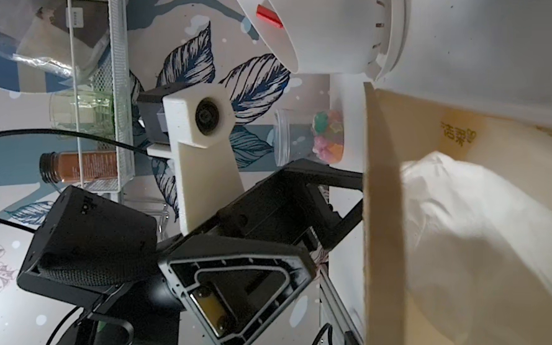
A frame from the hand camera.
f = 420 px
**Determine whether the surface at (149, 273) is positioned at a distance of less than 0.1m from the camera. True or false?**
false

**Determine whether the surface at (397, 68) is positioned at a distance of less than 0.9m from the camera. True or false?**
true

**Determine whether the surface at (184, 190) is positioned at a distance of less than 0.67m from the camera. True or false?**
true

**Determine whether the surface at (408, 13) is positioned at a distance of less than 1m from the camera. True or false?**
true

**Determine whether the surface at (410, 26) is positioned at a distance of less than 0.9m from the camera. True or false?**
true

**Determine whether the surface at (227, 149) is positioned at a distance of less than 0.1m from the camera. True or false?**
false

